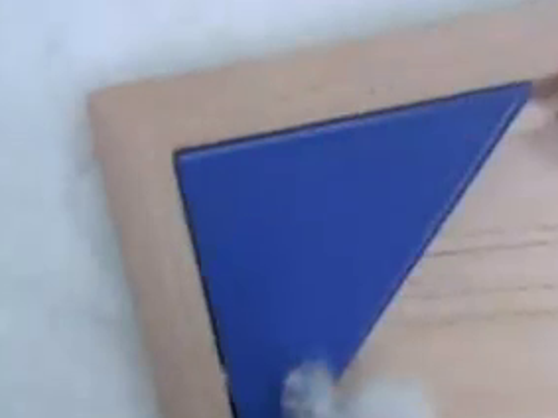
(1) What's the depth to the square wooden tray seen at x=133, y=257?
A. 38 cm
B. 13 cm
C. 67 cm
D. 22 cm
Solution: B
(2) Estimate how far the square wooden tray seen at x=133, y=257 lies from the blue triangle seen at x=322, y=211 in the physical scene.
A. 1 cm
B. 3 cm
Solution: B
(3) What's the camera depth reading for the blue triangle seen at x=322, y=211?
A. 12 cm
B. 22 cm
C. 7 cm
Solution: A
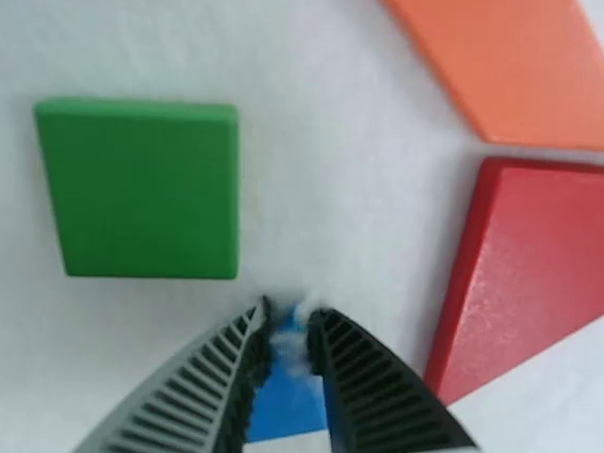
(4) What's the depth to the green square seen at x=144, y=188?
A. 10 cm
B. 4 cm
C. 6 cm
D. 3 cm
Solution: A
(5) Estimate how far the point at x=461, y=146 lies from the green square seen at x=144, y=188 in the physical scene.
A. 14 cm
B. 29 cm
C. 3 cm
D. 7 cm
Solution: D
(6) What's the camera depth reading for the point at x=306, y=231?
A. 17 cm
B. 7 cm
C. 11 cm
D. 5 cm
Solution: C
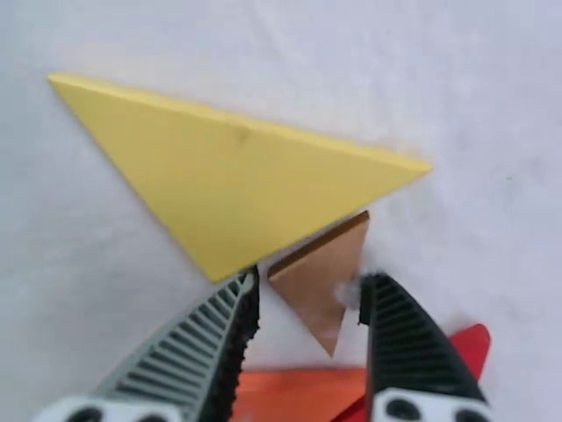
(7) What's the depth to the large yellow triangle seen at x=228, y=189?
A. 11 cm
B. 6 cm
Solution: A
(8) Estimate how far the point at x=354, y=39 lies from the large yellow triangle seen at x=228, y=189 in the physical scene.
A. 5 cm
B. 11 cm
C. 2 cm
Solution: A
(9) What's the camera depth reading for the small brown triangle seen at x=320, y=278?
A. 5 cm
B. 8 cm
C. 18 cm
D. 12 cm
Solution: D
